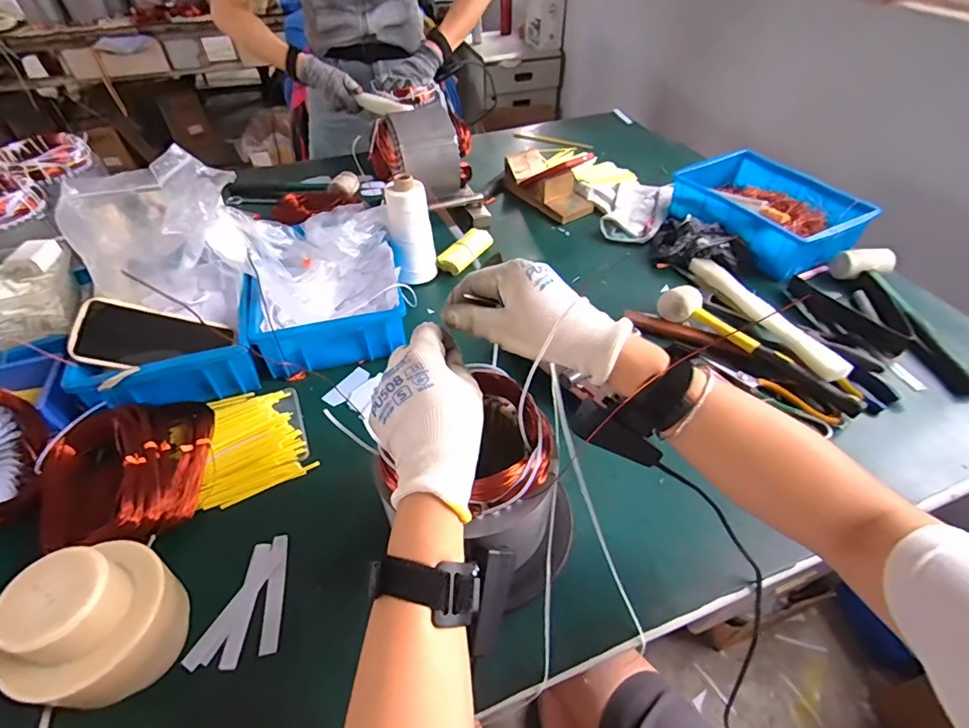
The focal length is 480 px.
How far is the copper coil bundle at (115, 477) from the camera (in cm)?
52.1
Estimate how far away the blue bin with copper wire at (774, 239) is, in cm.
88.6
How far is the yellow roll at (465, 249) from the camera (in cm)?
83.8
